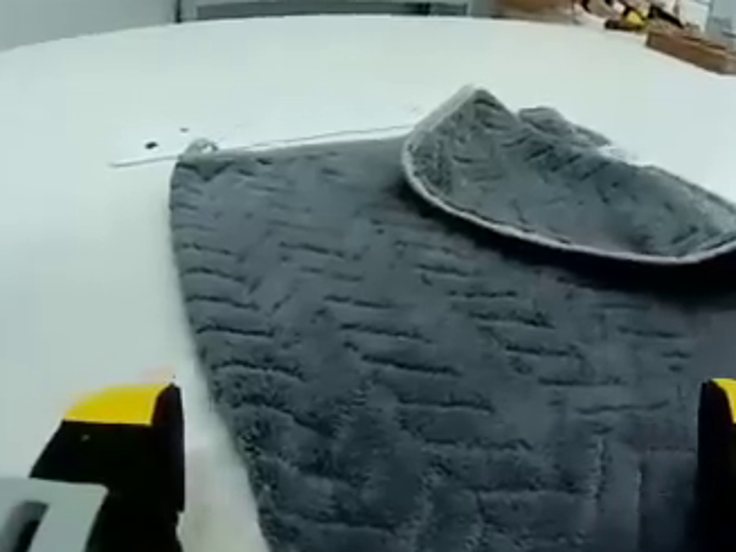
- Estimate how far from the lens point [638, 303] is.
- About 19 centimeters
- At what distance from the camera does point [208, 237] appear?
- About 22 centimeters
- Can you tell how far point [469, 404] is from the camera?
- About 16 centimeters
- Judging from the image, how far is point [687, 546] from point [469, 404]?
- About 9 centimeters
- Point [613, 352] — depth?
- About 17 centimeters
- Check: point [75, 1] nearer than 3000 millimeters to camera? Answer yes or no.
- Yes
